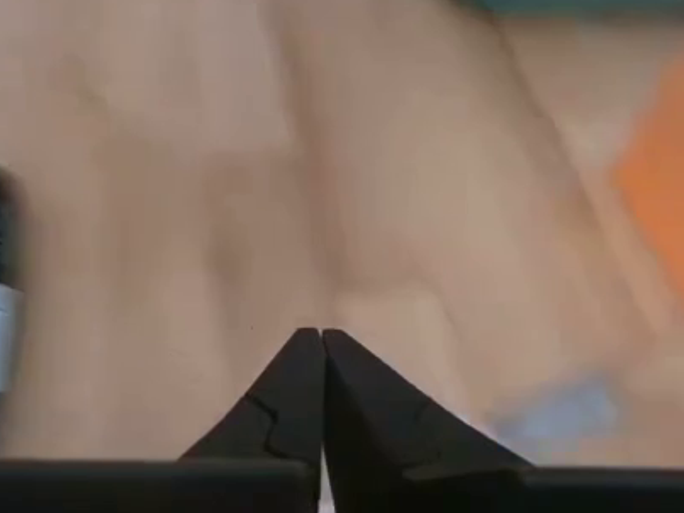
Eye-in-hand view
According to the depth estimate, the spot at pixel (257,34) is 31.0 cm from the camera.
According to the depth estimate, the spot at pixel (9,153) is 24.7 cm from the camera.
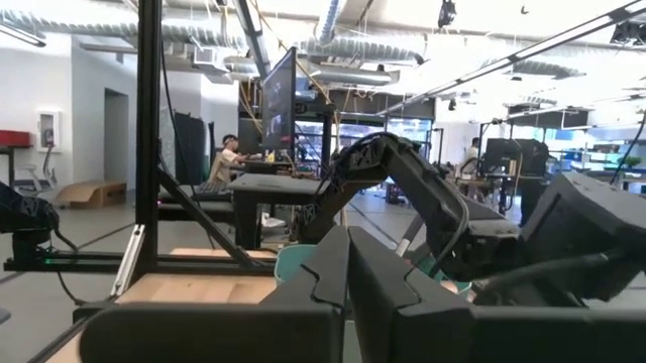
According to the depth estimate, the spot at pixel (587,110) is 506.1 cm from the camera.
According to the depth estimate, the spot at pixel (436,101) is 547.0 cm from the camera.
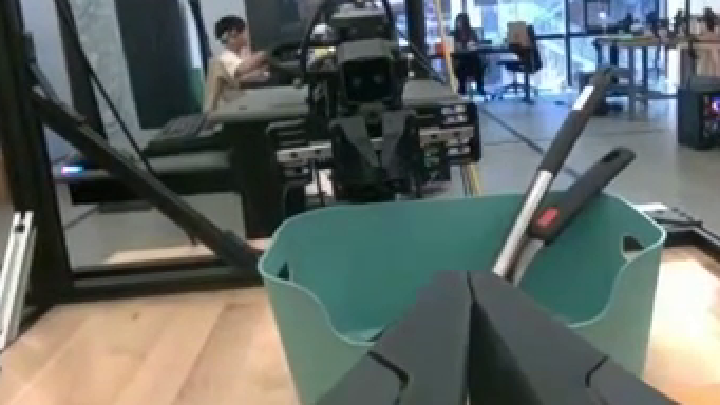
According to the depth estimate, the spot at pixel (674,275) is 68.0 cm from the camera.
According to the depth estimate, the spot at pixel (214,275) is 77.7 cm from the camera.
